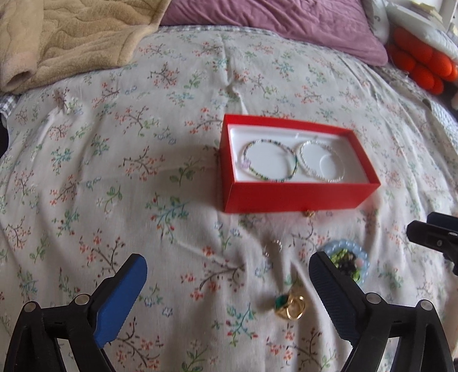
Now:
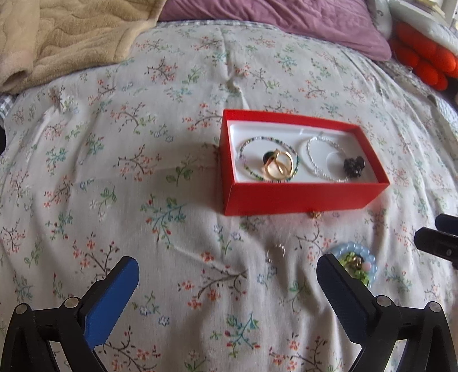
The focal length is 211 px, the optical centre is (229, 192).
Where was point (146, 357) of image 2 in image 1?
[150, 347]
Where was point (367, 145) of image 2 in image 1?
[360, 149]
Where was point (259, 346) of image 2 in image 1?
[257, 336]
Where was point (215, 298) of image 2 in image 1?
[216, 290]
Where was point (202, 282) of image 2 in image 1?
[203, 275]
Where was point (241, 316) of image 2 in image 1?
[240, 307]
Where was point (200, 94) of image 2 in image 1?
[201, 99]
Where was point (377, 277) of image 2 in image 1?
[369, 273]
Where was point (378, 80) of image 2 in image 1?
[373, 85]
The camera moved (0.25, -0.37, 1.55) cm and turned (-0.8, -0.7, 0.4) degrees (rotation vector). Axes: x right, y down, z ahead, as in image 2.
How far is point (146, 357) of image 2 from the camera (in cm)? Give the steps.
In image 1: (150, 347)
Lens distortion: too large to triangulate
Estimated depth ≈ 12.9 cm
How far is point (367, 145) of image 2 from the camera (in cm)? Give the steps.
In image 1: (360, 149)
Lens distortion: too large to triangulate
Estimated depth ≈ 21.6 cm
